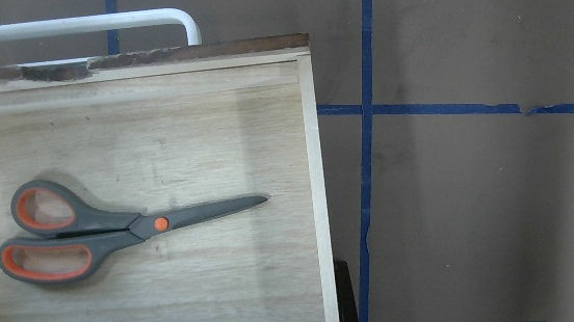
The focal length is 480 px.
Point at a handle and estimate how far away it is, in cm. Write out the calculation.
Pixel: (33, 261)
Edges: (70, 239), (73, 280)
Apparent size = sqrt((73 - 70)**2 + (280 - 239)**2) = 41 px
Physical size ~ 3.2 cm
Depth = focal length * physical size / apparent size = 480 * 3.2 / 41 = 37.5 cm
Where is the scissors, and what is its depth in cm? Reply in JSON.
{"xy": [79, 234], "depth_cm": 36.1}
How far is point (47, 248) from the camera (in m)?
0.359
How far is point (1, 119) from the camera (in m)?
0.365
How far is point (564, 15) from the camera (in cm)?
47.5
